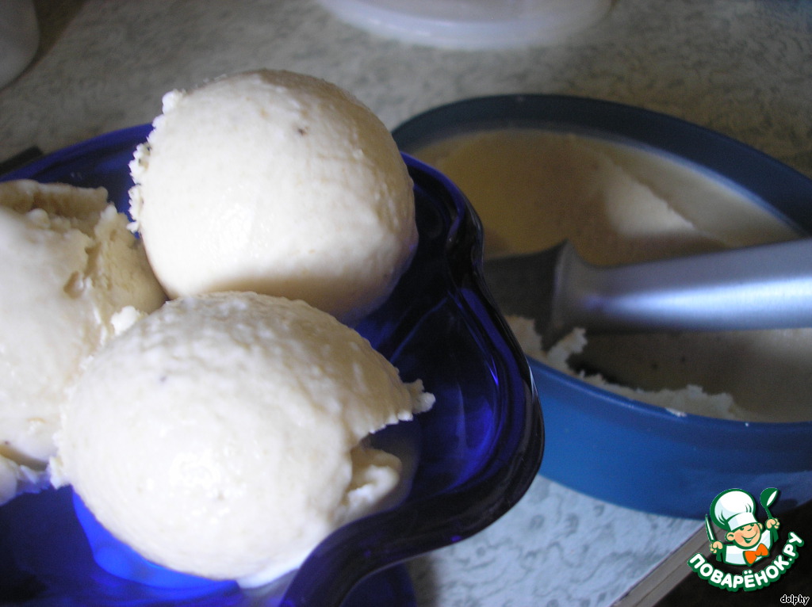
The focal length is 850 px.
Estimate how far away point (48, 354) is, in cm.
14.6
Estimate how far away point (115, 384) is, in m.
0.134
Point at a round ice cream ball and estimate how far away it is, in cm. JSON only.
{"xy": [234, 435], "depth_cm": 12.9}
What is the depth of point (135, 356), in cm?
13.6
